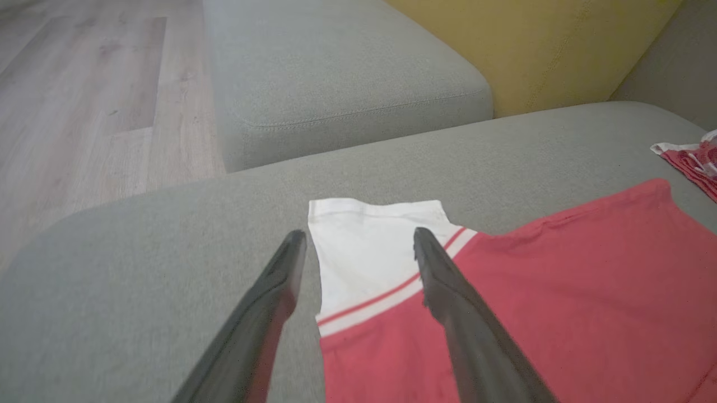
Input: Of the two, the surface at (653,179) and the surface at (192,305), which is closest to the camera? Return JSON.
Output: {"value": "surface at (192,305)"}
Input: Of the two, the surface at (67,134) and the surface at (180,51), which is closest to the camera? Return JSON.
Output: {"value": "surface at (67,134)"}
Input: Of the two, the surface at (215,81) and the surface at (124,71), which is closest to the camera? Return JSON.
Output: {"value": "surface at (215,81)"}
Input: What's the z-distance of the surface at (540,139) from the camera? Answer in cm. Return JSON.
Output: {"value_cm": 38.3}
